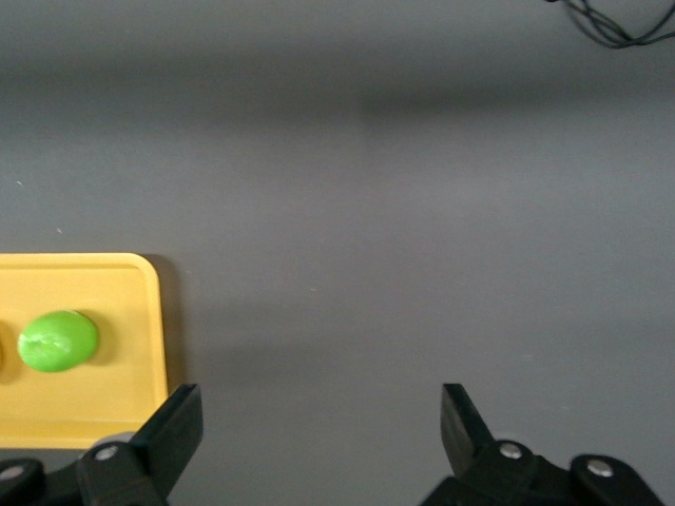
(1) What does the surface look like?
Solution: It is a plain, smooth grey surface.
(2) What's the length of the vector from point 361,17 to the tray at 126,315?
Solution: ~0.485 m.
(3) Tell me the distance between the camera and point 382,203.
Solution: ~0.510 m.
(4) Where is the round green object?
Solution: It is in the yellow tray.
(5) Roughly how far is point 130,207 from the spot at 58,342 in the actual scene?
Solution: ~0.184 m.
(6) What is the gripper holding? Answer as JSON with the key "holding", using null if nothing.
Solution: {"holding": null}
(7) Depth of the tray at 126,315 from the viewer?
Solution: ~0.544 m.
